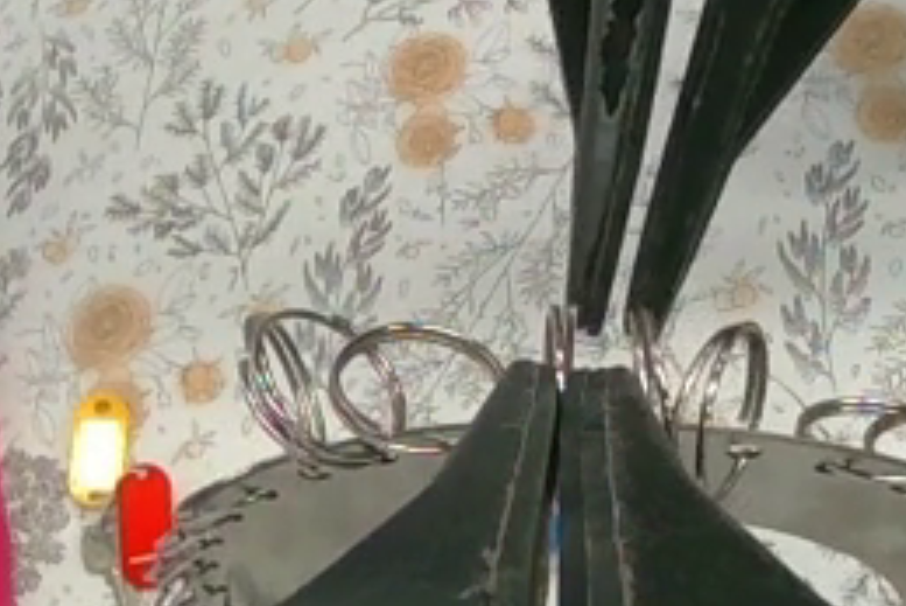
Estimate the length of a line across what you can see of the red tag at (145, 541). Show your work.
Actual span ≈ 4.6 cm
Endpoints: (145, 467), (145, 586)
Span in pixels = 586 - 467 = 119 px
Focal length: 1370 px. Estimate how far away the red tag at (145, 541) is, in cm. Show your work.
Distance = focal length * actual span / span in pixels = 1370 * 4.6 / 119 = 53.0 cm
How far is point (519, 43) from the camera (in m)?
0.632
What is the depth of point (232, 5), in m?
0.672
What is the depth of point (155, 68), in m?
0.660
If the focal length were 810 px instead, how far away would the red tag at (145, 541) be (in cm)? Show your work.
Distance = focal length * actual span / span in pixels = 810 * 4.6 / 119 = 31.3 cm
